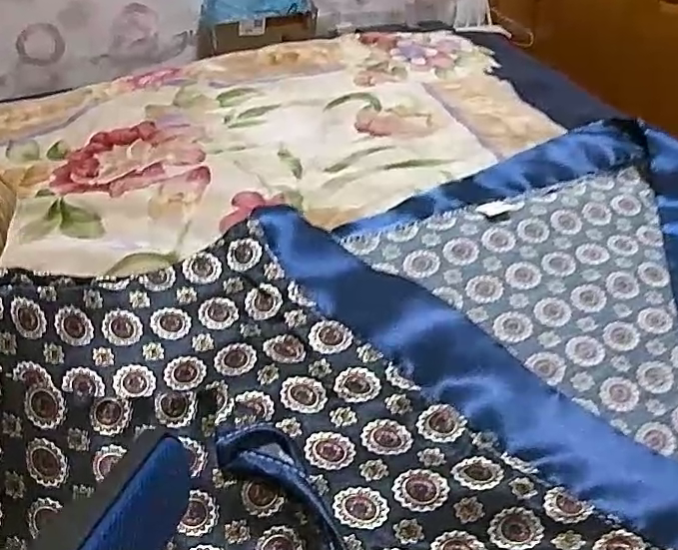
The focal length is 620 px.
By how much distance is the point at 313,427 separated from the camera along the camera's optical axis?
19.7 centimetres

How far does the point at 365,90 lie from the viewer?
1.059 meters

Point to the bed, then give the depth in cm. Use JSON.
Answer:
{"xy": [221, 136], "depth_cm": 93.3}

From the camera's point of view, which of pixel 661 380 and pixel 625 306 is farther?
pixel 625 306

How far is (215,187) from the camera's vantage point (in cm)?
81.1

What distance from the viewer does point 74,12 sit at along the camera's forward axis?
157.3 centimetres

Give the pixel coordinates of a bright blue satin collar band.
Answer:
[518, 384]

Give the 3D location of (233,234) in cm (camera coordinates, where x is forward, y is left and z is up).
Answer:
(25.2, 4.4, 1.7)

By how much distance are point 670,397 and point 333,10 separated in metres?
1.850

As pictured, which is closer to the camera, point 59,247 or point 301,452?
point 301,452

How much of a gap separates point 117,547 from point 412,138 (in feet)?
2.862

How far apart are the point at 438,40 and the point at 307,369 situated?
1210 mm

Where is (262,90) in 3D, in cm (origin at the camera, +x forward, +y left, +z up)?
(106.7, 14.4, 32.6)

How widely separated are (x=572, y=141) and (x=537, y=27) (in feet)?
5.623

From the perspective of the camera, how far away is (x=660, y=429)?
19.2cm

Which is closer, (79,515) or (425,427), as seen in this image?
(79,515)

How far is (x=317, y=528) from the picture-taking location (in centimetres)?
16.8

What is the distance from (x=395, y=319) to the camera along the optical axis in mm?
230

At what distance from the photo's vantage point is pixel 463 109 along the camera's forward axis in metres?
0.997
